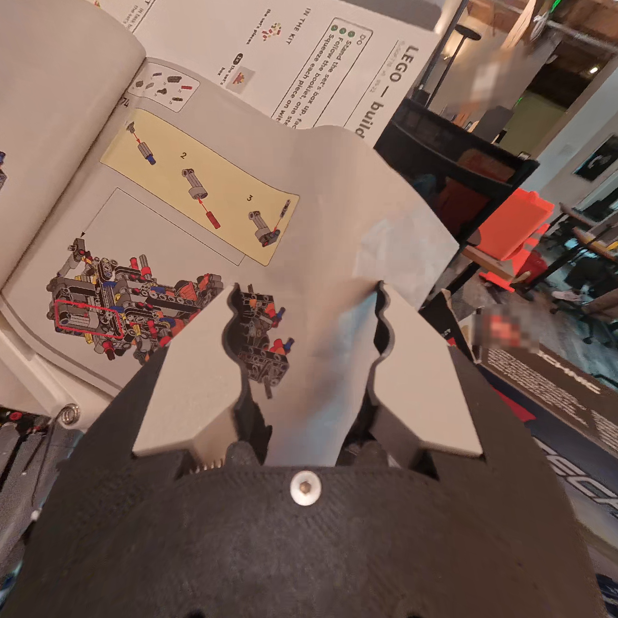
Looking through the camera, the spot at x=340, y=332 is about 0.141 metres away.
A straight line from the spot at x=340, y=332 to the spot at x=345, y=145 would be 0.104 metres long.
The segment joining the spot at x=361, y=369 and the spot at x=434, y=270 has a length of 0.067 metres.
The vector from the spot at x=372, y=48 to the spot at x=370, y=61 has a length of 0.010 metres.
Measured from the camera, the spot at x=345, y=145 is 0.145 metres away.
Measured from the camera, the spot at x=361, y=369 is 0.142 metres away.
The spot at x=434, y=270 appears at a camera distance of 0.141 metres.
